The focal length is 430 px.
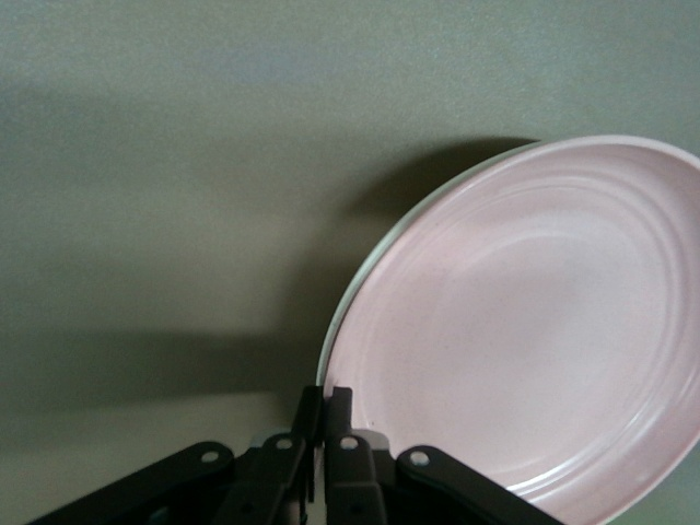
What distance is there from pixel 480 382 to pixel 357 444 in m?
0.078

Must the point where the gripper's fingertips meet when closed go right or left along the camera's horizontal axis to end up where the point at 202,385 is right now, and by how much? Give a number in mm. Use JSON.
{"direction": "left", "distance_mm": 53}

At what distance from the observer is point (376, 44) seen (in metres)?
0.144

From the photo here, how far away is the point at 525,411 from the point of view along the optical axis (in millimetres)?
186

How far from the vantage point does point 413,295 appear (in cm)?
15.4

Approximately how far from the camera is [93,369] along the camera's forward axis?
0.537ft

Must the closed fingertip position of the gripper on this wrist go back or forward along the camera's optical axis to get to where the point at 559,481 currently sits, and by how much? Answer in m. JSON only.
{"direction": "forward", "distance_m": 0.031}

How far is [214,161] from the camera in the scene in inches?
5.77

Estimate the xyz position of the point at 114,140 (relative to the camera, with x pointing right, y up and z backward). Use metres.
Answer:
(-0.078, 0.041, -0.138)

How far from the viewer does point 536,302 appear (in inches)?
6.64

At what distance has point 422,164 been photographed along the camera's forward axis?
16.3 centimetres

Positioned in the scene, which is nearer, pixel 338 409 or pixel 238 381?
pixel 338 409

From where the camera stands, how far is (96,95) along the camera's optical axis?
0.433ft

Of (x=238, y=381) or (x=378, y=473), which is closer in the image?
(x=378, y=473)

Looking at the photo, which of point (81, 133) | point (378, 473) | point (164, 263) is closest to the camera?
point (378, 473)

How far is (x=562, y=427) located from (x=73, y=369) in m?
0.208

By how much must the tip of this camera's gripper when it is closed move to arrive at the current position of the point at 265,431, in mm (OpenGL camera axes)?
(-30, -12, -27)

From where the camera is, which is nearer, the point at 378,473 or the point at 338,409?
the point at 378,473

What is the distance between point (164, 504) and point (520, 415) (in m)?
0.147

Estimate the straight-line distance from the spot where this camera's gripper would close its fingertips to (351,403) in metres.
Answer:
0.022

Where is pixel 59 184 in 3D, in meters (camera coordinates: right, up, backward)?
(-0.097, 0.027, -0.139)

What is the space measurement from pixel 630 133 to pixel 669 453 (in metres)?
0.142

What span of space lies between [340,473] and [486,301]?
0.090 metres

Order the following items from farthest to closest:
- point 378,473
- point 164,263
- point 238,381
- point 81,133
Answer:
1. point 238,381
2. point 164,263
3. point 81,133
4. point 378,473

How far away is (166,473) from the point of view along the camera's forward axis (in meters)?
0.103

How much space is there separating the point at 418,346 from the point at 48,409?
148mm

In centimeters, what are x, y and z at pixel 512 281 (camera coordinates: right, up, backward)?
(6.1, -0.6, -16.3)
